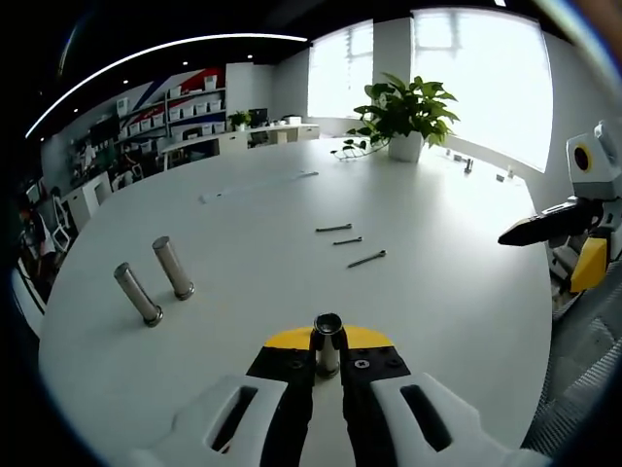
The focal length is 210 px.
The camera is 15 cm above the table.
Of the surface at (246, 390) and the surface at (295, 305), the surface at (295, 305) is lower.
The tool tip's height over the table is 4 cm.
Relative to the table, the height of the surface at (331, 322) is 6 cm.
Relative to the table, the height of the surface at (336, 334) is 6 cm.
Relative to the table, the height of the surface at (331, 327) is 6 cm.
